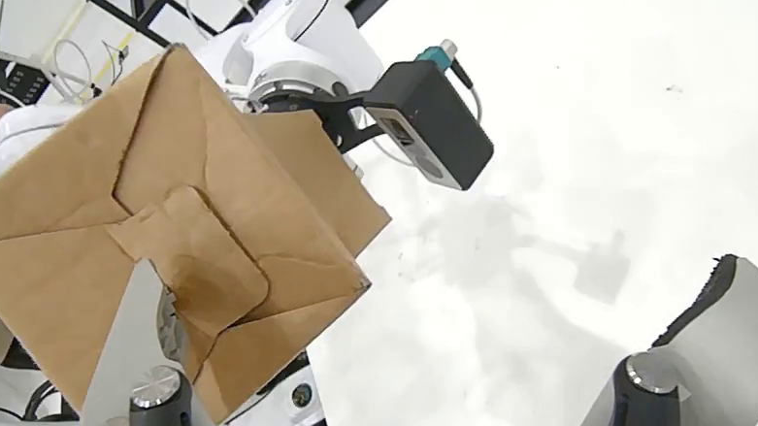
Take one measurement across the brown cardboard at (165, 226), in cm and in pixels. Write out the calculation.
Actual span ≈ 9.8 cm
Edges: (78, 116), (279, 369)
Span in the image = √((279 - 78)² + (369 - 116)²) = 323 px
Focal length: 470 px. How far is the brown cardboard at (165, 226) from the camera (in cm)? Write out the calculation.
Depth = focal length × actual span / span in the image = 470 × 9.8 / 323 = 14.3 cm
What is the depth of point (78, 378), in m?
0.14
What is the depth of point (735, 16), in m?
0.39
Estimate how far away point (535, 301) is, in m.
0.42
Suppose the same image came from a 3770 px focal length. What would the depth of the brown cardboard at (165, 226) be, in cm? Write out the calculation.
Depth = focal length × actual span / span in the image = 3770 × 9.8 / 323 = 114.4 cm
